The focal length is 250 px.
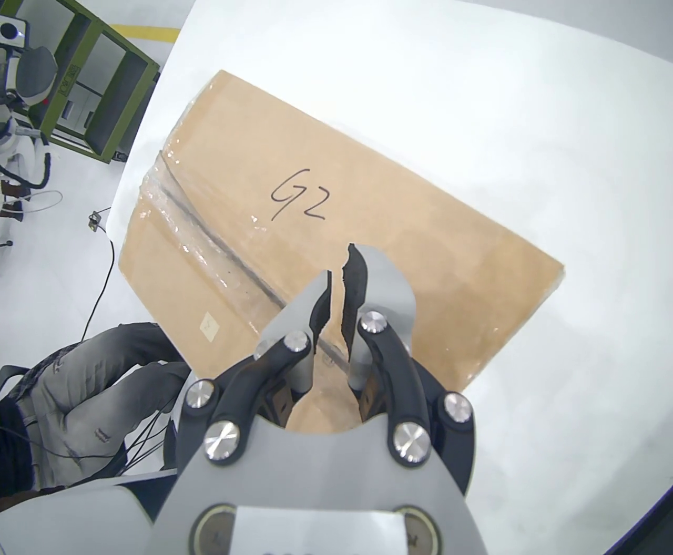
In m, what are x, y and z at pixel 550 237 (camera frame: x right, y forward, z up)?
(0.246, 0.252, 0.039)

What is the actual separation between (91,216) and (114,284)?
54.9 centimetres

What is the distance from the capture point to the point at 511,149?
0.873 feet

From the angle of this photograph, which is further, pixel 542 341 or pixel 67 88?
pixel 67 88

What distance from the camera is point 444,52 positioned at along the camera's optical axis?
293 millimetres

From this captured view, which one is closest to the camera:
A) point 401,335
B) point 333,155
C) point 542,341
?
point 401,335

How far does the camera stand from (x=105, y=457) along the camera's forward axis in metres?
0.697

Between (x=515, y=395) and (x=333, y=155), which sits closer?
(x=333, y=155)

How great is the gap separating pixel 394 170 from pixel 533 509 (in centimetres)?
40.1

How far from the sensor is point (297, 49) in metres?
0.376

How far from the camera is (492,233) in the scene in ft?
0.458

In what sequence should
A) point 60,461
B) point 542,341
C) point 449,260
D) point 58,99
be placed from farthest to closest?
point 58,99
point 60,461
point 542,341
point 449,260

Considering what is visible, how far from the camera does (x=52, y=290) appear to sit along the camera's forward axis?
5.927ft

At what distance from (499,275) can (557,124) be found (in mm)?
254

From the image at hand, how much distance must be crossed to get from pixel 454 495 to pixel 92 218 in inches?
87.52

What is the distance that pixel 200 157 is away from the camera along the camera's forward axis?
0.219 m

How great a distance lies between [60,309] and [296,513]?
2.535 metres

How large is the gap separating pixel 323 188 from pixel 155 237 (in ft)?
0.591

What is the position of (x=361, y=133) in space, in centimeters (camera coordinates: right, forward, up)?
(5.3, 33.5, 19.0)

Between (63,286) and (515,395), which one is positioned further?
(63,286)

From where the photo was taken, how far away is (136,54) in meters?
1.244

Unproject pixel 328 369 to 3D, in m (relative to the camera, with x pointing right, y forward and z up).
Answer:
(0.004, 0.175, -0.068)

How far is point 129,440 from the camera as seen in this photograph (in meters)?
0.792
